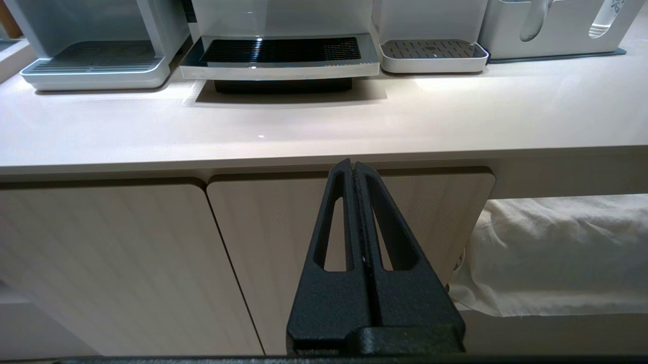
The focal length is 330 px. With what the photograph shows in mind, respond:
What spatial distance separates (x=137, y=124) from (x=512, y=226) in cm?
78.6

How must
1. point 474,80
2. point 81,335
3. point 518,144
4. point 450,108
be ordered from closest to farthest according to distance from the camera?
point 518,144 → point 450,108 → point 474,80 → point 81,335

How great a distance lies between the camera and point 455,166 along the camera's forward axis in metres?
0.452

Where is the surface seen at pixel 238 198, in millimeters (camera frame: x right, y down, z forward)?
(-120, 17, 462)

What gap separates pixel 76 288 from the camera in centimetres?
61.4

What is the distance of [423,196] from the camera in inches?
18.71

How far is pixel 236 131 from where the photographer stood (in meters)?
0.464

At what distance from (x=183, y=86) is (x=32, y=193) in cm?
26.6

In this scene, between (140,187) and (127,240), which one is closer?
(140,187)

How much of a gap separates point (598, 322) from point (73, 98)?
1270 millimetres

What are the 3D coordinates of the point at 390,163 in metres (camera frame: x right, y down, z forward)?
(0.089, -0.031, 0.448)

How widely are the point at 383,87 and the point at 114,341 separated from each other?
33.05 inches

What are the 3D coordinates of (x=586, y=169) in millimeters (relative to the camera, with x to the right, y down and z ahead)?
(370, -23, 463)

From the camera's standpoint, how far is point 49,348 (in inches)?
40.65

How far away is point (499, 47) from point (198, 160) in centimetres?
57.5

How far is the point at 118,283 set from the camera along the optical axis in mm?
607

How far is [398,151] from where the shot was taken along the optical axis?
1.399 feet

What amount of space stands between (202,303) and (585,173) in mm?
704

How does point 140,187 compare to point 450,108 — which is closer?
point 140,187

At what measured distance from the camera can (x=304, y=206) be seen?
47.8 cm

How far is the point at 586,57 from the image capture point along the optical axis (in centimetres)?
64.5

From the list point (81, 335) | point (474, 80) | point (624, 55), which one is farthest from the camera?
point (81, 335)

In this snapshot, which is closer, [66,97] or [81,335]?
[66,97]
